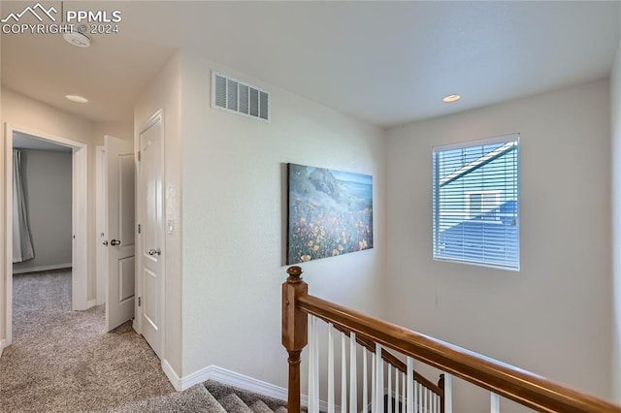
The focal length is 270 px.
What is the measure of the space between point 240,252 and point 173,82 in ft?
4.36

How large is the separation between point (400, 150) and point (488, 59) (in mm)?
1670

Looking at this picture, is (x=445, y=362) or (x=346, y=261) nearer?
(x=445, y=362)

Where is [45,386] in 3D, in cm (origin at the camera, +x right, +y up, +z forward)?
(-180, -122, 186)

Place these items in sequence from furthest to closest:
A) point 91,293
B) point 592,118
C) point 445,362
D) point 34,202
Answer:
point 34,202, point 91,293, point 592,118, point 445,362

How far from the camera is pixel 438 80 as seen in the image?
2.27 meters

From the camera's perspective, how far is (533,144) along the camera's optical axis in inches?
103

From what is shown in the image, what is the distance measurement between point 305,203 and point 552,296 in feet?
7.97

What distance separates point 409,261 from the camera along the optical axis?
3.47 meters

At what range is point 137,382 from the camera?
1.92m

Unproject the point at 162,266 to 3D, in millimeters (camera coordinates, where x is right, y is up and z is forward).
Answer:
(-1142, -461, 2111)

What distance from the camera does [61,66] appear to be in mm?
2064

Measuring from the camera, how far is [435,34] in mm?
1669

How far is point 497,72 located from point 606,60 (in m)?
0.70

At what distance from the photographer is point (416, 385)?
238 centimetres

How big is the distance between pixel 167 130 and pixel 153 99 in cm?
47

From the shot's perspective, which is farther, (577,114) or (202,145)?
(577,114)

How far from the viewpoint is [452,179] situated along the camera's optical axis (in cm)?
314

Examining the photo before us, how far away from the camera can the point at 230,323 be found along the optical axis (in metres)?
2.08

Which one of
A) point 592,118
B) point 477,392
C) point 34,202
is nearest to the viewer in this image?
point 592,118

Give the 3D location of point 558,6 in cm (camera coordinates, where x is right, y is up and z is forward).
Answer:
(130, 105, 144)

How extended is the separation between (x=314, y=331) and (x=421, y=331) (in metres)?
2.65

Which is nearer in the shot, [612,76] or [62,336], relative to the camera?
[612,76]
